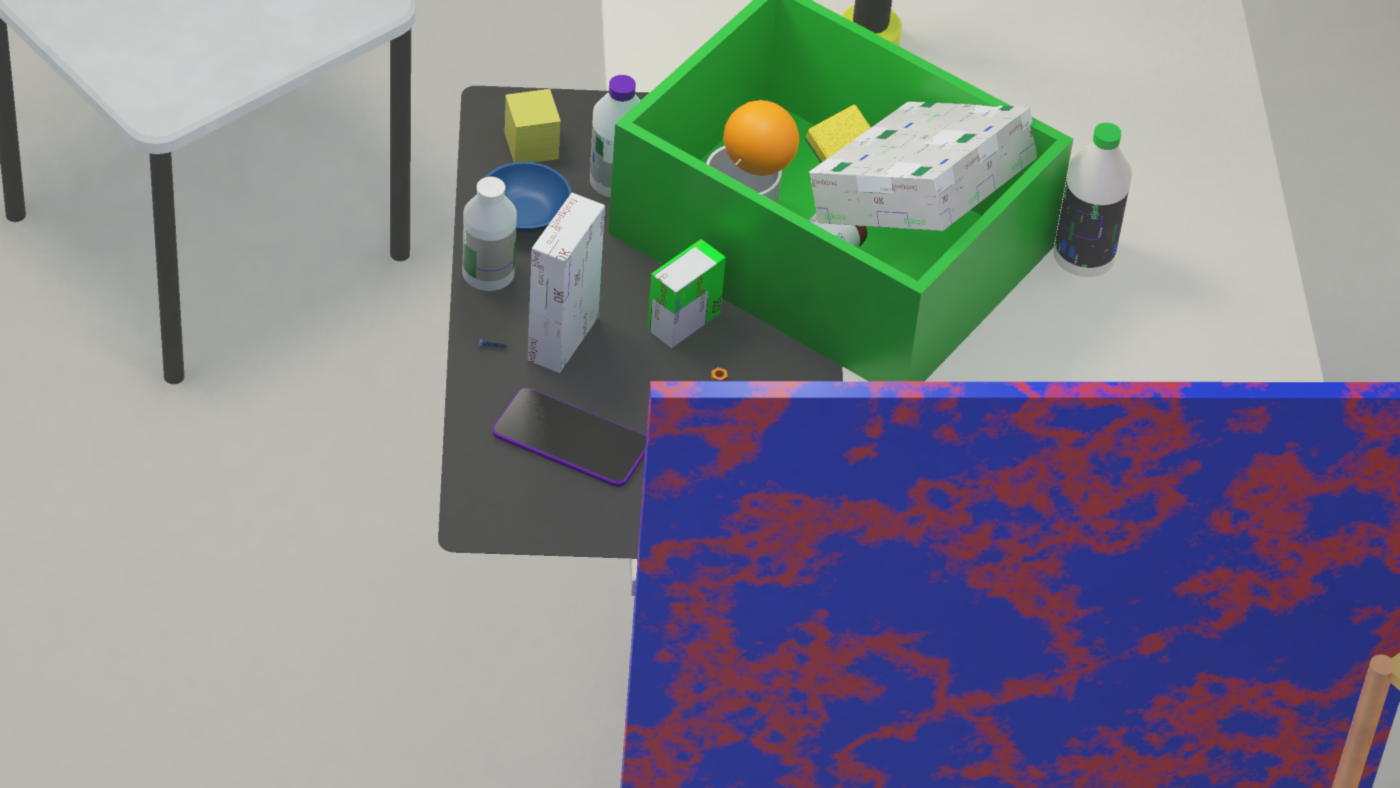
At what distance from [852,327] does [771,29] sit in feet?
1.39

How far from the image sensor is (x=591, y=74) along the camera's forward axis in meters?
5.62

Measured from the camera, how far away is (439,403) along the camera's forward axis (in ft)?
16.98

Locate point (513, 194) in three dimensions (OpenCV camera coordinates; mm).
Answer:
(-209, -224, 4326)

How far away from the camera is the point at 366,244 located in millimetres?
5365

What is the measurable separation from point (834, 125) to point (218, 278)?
4.346 feet

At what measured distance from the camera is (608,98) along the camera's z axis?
4.26 meters

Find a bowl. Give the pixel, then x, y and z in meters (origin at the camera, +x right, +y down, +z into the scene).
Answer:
(533, 193), at (-0.187, -0.225, 4.328)

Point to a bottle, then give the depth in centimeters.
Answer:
(489, 237), 416.8 centimeters

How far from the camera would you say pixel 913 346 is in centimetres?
409.2

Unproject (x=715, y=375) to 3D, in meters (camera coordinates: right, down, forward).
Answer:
(0.017, -0.020, 4.164)

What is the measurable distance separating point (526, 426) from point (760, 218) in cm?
33.4

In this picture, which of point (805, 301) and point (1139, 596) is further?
point (805, 301)

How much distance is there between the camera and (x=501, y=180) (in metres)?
4.32

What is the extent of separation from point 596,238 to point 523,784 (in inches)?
36.78

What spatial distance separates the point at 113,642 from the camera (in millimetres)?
4873

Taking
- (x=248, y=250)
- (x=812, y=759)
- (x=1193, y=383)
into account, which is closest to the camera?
(x=1193, y=383)

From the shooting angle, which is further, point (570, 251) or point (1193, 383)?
point (570, 251)

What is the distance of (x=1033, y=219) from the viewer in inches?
166.16
